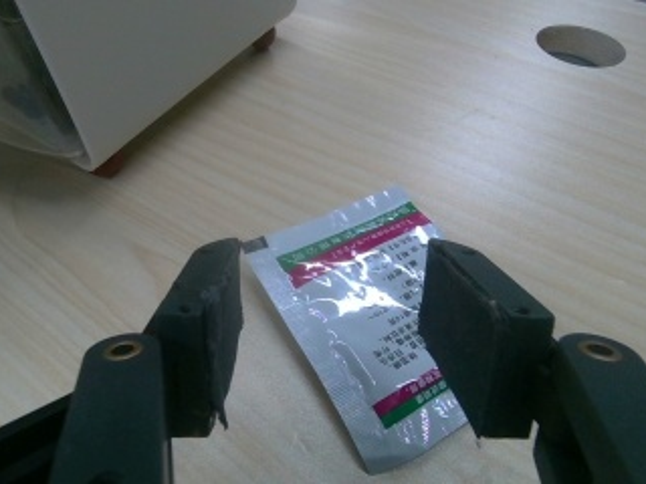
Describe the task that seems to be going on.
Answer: The gripper seems to be getting ready to pick up a shiny packet from the table.
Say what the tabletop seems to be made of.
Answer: The tabletop seems to be made of wood or a wood-effect laminate.
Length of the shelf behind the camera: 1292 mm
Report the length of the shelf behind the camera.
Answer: The shelf behind the camera is 1292 mm long.
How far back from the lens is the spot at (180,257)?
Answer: 6.3 inches
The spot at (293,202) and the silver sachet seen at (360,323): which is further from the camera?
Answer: the spot at (293,202)
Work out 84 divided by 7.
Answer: 84 divided by 7 is 12.
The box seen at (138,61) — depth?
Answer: 6.3 inches
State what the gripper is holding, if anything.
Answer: The gripper doesn't appear to be holding anything, as its jaws are open.
